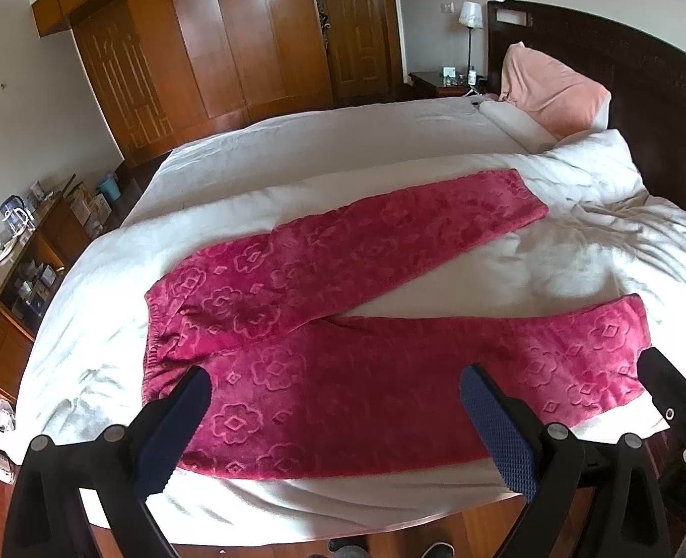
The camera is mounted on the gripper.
> Estimate how far the surface at [121, 120] lies from the surface at [301, 263] in the physical scene. Give it in meters. No need to be exact. Leave out the unit.
3.7
> If you stretched a string from the surface at [316, 89] straight to the surface at [315, 125], how long would it be, in meters? No need to be exact. Leave out the unit.
1.4
> what depth is the surface at [223, 458] at
Give it in meters. No need to be exact. Leave out the unit.
0.4
> How far off is the surface at [527, 205] from whoever took this picture, in meters? No need to be exact. Leave out the unit.
0.6
> Quick one: the surface at [301, 263] or the surface at [121, 120], which is farther out from the camera?
surface at [121, 120]
> From the camera, how far is the surface at [315, 125], in meters? No need to be exact. Leave out the unit.
1.4
> Depth to the surface at [358, 61], please. Give it in meters. No need to be exact. Leave out the unit.
2.9
